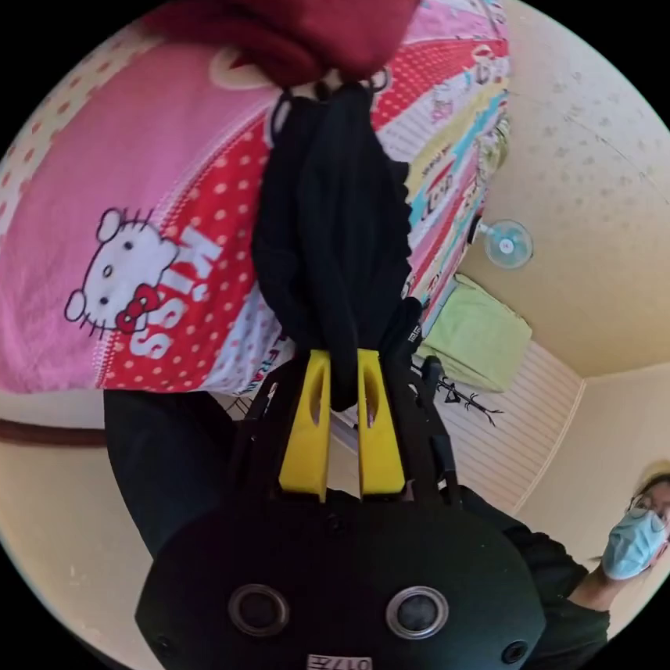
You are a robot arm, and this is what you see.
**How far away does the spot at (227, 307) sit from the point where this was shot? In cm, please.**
It's about 20.2 centimeters away.

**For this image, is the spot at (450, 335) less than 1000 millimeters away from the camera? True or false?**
false

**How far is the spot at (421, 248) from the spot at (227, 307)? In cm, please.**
About 63.3 centimeters apart.

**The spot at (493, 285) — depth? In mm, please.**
Around 2038 millimeters.

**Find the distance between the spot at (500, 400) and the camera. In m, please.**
2.186 meters.

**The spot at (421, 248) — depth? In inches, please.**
It's 25.3 inches away.

